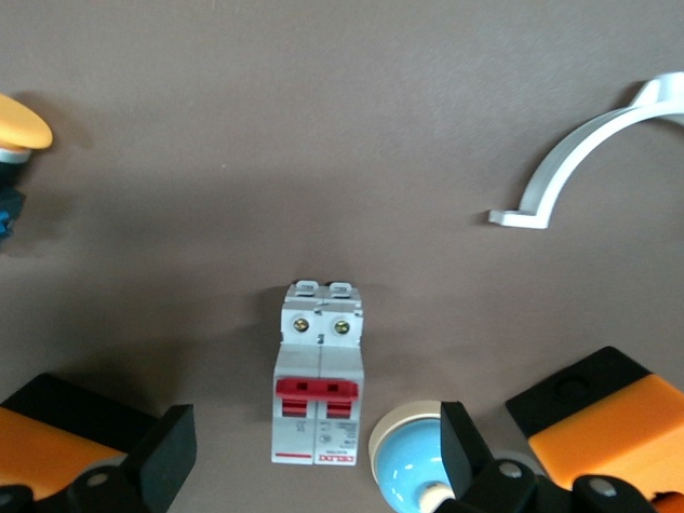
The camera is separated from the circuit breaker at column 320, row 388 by 16.0 cm.
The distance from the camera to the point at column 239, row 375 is 23.6 cm.
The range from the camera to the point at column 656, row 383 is 20.0 cm.
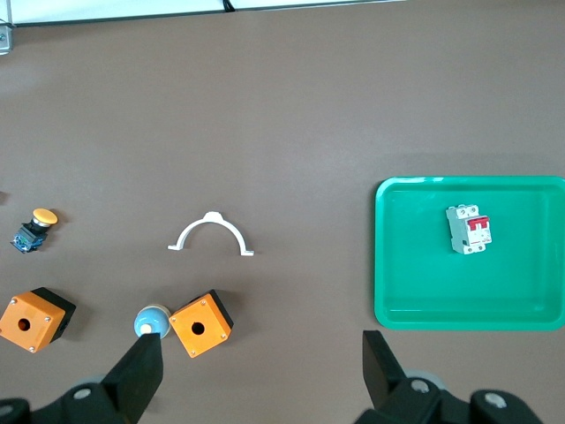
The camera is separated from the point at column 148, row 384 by 13.5 cm.
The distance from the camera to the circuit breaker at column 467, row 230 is 54.2 cm.
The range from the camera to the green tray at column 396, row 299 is 61.2 cm.
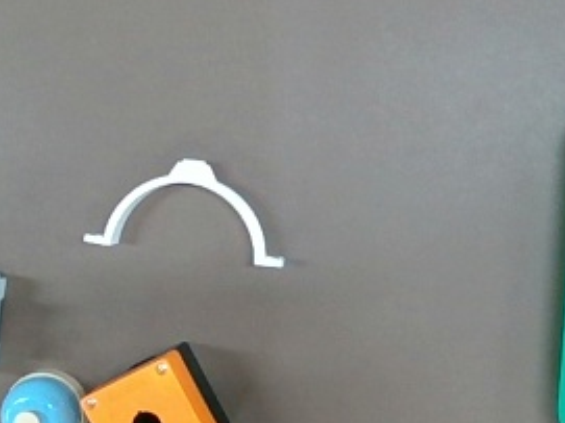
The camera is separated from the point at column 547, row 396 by 60.0 cm.
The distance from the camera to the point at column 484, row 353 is 60.6 cm.
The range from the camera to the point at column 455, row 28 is 59.8 cm.
